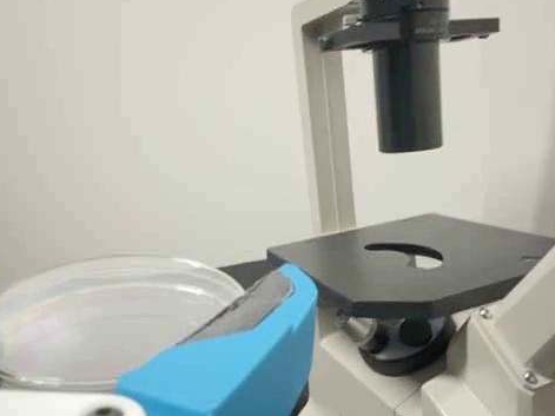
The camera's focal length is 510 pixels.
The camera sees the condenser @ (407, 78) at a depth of 37.0 centimeters.
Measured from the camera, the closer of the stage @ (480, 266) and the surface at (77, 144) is the stage @ (480, 266).
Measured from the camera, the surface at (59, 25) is 108.5 centimeters away.
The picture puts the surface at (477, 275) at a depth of 34.4 centimeters.
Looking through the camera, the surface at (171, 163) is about 114.2 centimeters away.
